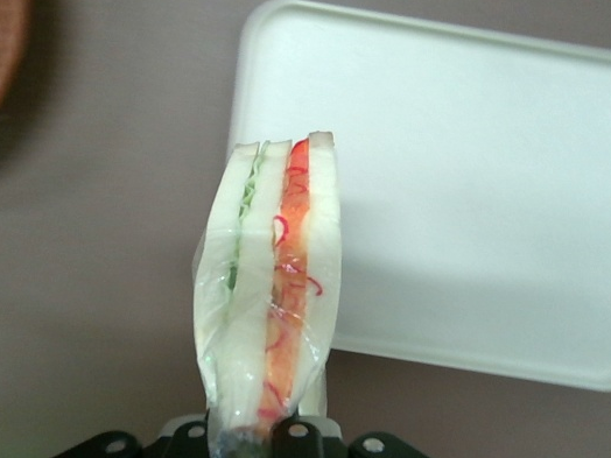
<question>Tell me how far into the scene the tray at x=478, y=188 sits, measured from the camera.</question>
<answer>367 millimeters</answer>
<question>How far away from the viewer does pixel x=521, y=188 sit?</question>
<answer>366 millimeters</answer>
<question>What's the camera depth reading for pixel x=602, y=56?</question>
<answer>349 millimeters</answer>
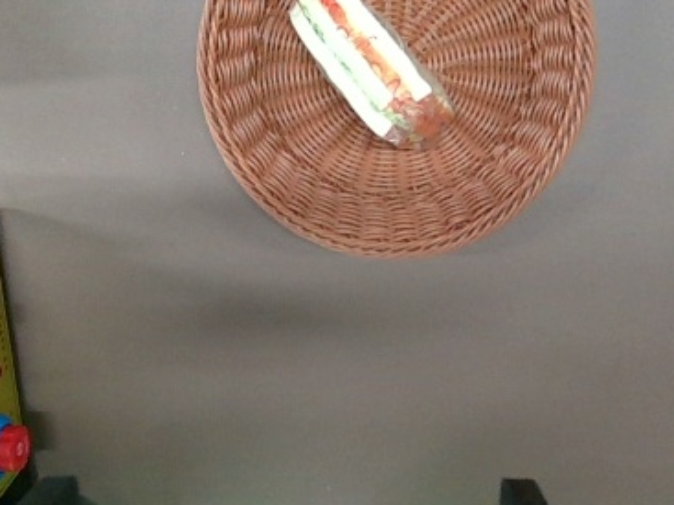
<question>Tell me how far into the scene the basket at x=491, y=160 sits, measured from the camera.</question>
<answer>581 millimeters</answer>
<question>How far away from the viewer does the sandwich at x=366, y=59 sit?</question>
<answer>485 millimeters</answer>
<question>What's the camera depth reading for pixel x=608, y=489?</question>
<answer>697 millimeters</answer>
